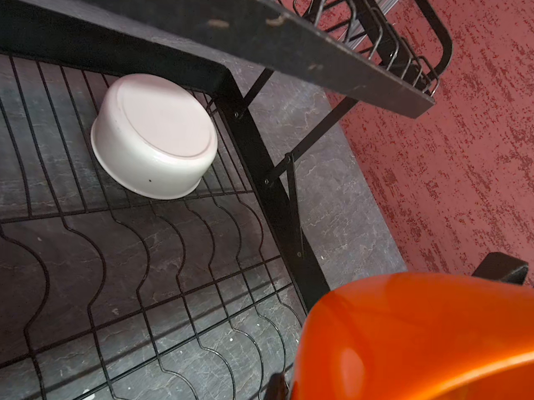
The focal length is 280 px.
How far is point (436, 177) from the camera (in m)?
0.640
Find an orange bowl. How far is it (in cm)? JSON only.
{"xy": [457, 377], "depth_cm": 5.1}
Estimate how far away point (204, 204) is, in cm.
31.8
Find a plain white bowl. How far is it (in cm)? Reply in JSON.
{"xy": [152, 132], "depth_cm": 24.5}
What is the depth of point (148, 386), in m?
0.230
